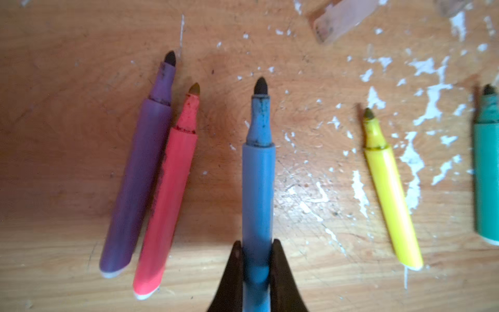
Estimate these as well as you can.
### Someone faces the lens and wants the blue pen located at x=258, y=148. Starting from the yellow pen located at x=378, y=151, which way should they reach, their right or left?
right

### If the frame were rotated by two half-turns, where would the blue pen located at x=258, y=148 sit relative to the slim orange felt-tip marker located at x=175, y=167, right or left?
right

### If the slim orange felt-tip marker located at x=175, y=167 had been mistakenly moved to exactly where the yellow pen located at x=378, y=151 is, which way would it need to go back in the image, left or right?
left

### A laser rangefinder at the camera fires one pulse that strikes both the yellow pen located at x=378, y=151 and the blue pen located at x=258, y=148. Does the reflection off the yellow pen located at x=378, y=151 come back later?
yes

